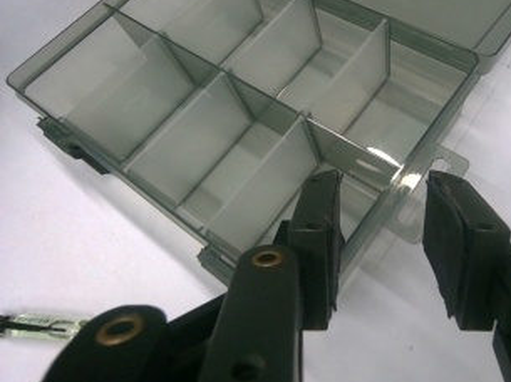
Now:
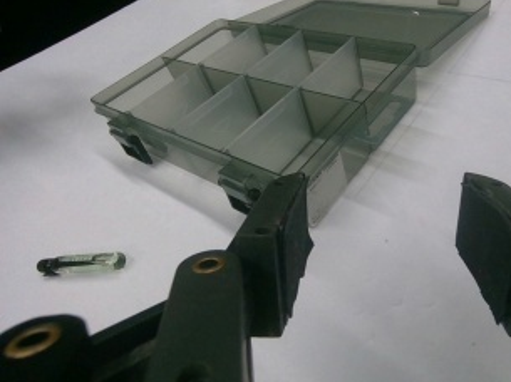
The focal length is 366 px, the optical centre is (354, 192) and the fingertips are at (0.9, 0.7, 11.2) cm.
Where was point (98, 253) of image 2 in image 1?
[57, 317]
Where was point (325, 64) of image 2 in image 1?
[344, 71]
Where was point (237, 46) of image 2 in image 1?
out of view
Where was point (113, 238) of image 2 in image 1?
[72, 286]
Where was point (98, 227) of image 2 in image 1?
[50, 264]
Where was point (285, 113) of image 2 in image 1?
[286, 147]
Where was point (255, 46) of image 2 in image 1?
out of view
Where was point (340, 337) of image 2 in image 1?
out of view
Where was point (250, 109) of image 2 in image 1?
[239, 118]
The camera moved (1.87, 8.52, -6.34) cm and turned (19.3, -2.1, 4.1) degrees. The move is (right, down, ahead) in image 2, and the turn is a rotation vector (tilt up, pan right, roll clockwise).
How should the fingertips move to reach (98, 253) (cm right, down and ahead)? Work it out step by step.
Match in image 1: (57, 317)
Lens distortion: small
Without the rotation = (57, 317) rotated by (-19.3, 2.1, -4.1) degrees = (36, 499)
Shift in y = 499 - 253 = 246 px
Pixels from centre = 499 - 192 = 307 px
Depth = (focal length * move down - pixels from centre * move ahead) / shift = (366 * 8.52 - 307 * (-6.34)) / 246 = (3118.32 - (-1946.38)) / 246 = 5064.7 / 246 = 20.6 cm
Right of the camera: about -14.6 cm
Down from the camera: about 3.5 cm
Offset = (right, down, depth) - fingertips = (-14.6, 3.5, 20.6) - (0.9, 0.7, 11.2) = (-15.5, 2.8, 9.4) cm
Between the fingers? no
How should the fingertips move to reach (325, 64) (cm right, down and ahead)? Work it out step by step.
Match in image 1: (344, 71)
Lens distortion: small
Without the rotation = (344, 71) rotated by (-19.3, 2.1, -4.1) degrees = (354, 199)
Shift in y = 199 - 64 = 135 px
Pixels from centre = 199 - 192 = 7 px
Depth = (focal length * move down - pixels from centre * move ahead) / shift = (366 * 8.52 - 7 * (-6.34)) / 135 = (3118.32 - (-44.38)) / 135 = 3162.7 / 135 = 23.4 cm
Right of the camera = (x - centre x) * depth / focal length = (325 - 354) * 23.4 / 366 = -1.9 cm
Down from the camera = (y - centre y) * depth / focal length = (64 - 192) * 23.4 / 366 = -8.2 cm
Offset = (right, down, depth) - fingertips = (-1.9, -8.2, 23.4) - (0.9, 0.7, 11.2) = (-2.8, -8.9, 12.2) cm
Between the fingers? no
